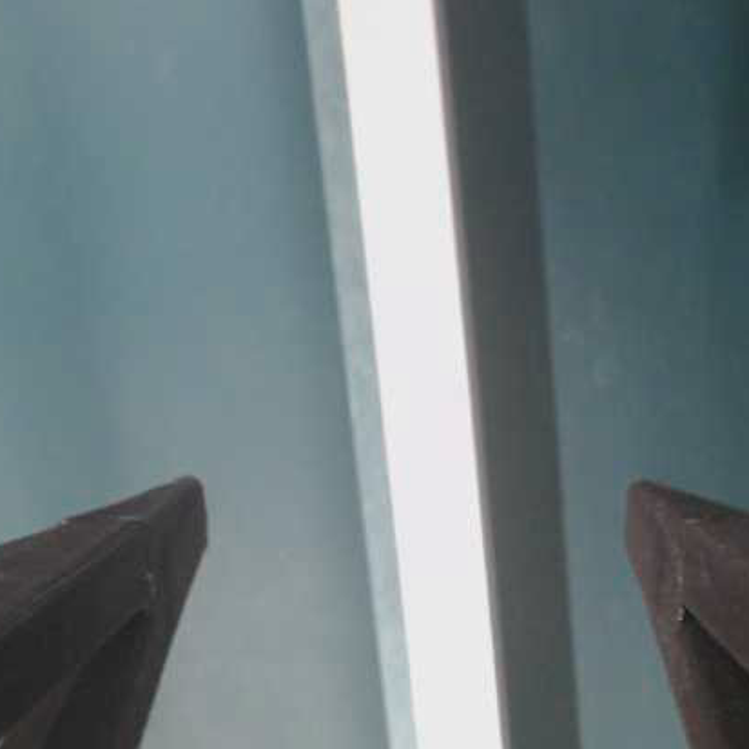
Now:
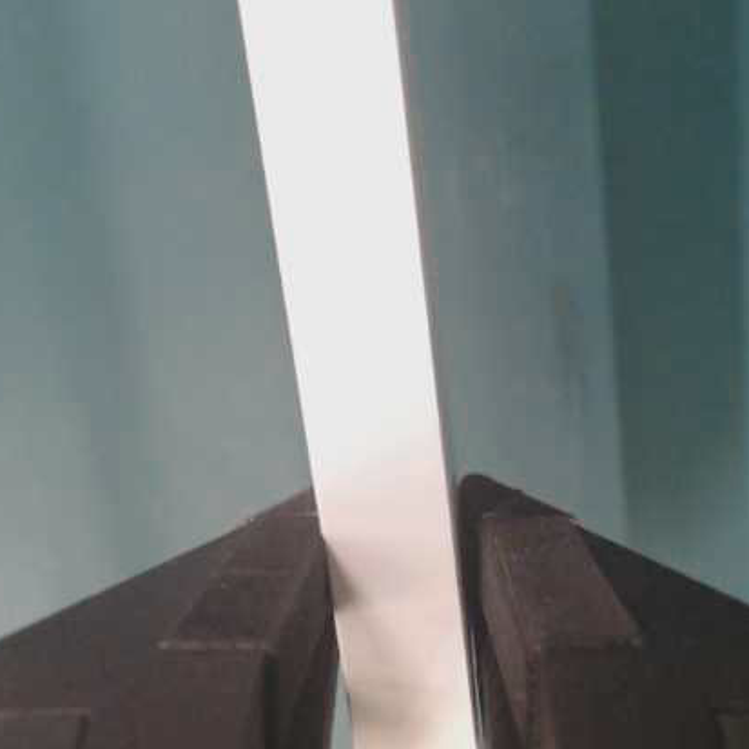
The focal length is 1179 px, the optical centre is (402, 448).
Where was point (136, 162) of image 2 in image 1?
[151, 315]
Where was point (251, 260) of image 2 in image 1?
[290, 439]
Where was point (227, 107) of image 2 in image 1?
[268, 250]
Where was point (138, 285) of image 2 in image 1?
[146, 467]
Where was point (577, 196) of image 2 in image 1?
[711, 369]
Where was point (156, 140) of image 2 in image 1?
[177, 288]
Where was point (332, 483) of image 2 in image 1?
moved
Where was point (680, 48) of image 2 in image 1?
out of view
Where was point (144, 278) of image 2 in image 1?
[154, 458]
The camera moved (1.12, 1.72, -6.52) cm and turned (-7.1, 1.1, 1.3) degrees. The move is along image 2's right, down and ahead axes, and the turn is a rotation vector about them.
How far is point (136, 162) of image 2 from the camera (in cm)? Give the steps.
Same point in image 1: (151, 315)
Lens distortion: small
Without the rotation = (151, 315) rotated by (7.1, -1.1, -1.3) degrees = (117, 169)
Disparity in x = 117 - 136 = -19 px
Pixels from centre = 117 - 402 = -285 px
Depth = (focal length * move right - pixels from centre * move ahead) / disparity = (1179 * 1.12 - (-285) * (-6.52)) / (-19) = (1320.48 - 1858.2) / (-19) = -537.72 / (-19) = 28.3 cm
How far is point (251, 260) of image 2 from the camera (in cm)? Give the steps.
Same point in image 1: (290, 439)
Lens distortion: small
Without the rotation = (290, 439) rotated by (7.1, -1.1, -1.3) degrees = (264, 295)
Disparity in y = 295 - 260 = 35 px
Pixels from centre = 295 - 448 = -153 px
Depth = (focal length * move down - pixels from centre * move ahead) / disparity = (1179 * 1.72 - (-153) * (-6.52)) / 35 = (2027.88 - 997.56) / 35 = 1030.32 / 35 = 29.4 cm
